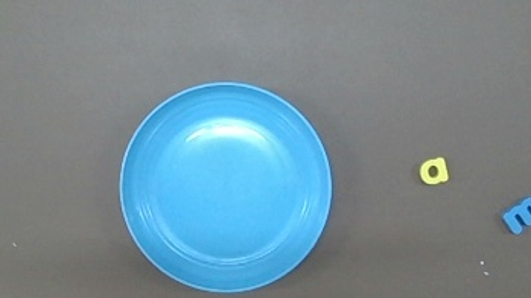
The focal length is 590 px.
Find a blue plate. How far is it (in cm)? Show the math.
Pixel: (225, 187)
Endpoints: (119, 187), (332, 187)
Size in the image = 332 - 119 = 213 px
Physical size ~ 19.9 cm
Distance from the camera = focal length * physical size / size in the image = 590 * 19.9 / 213 = 55.1 cm
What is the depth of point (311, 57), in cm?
56.2
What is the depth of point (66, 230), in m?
0.585
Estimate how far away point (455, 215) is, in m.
0.571
